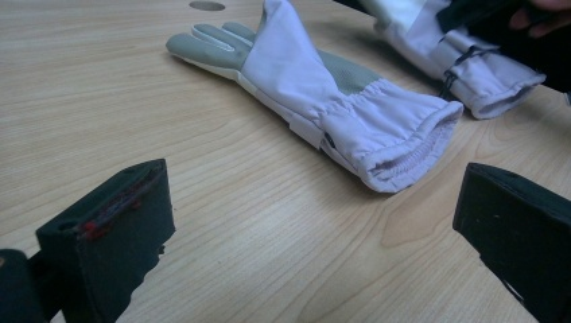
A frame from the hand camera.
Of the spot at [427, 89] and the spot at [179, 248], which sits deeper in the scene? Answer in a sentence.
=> My answer is the spot at [427, 89].
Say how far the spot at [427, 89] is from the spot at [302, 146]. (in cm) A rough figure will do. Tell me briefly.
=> approx 18 cm
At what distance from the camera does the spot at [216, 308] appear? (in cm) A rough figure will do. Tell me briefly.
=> About 12 cm from the camera.
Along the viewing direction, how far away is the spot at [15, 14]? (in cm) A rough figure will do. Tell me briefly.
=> 30 cm from the camera.
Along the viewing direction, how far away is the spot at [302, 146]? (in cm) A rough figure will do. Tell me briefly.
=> 20 cm, roughly.
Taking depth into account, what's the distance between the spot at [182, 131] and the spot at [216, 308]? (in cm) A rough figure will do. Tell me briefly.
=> Approximately 12 cm.
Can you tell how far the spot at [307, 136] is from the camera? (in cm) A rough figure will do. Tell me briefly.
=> Roughly 20 cm from the viewpoint.
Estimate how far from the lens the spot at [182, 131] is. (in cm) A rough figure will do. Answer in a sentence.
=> Its depth is about 20 cm.
